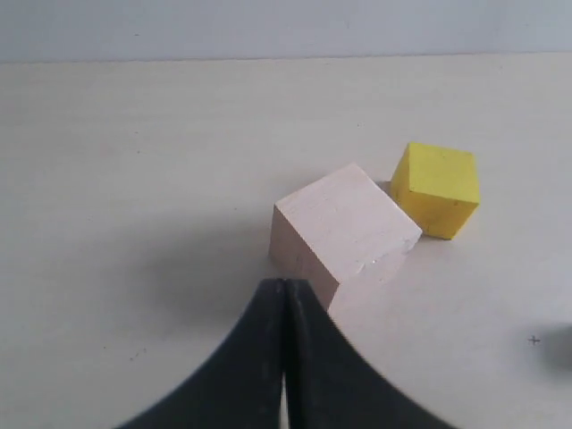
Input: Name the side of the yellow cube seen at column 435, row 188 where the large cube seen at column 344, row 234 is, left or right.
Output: Left
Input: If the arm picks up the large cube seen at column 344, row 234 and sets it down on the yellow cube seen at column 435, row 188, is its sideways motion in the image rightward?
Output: Yes
